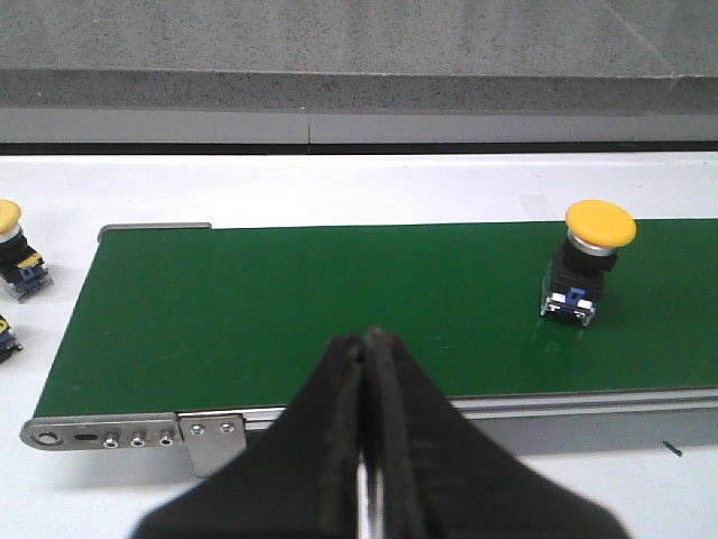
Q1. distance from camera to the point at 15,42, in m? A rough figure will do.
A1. Approx. 0.55 m.

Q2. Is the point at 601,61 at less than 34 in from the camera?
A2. Yep.

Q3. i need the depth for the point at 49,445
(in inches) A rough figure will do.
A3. Approx. 12 in.

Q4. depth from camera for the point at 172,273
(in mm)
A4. Approx. 371 mm.

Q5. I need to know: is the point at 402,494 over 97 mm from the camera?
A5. Nope.

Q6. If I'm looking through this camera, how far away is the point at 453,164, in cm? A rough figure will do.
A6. Approx. 60 cm.

